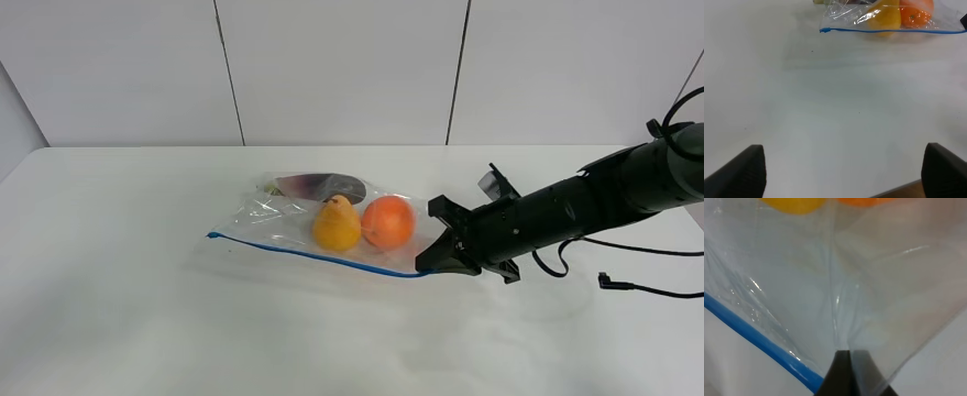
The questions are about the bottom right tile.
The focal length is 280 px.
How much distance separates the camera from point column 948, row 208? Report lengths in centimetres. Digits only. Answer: 14.0
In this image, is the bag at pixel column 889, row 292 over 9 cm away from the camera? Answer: Yes
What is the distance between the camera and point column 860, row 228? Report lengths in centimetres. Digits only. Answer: 19.2
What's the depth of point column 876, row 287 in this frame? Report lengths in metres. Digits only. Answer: 0.188
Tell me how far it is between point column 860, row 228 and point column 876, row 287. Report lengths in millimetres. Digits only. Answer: 41
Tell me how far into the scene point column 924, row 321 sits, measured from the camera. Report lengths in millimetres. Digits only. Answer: 163
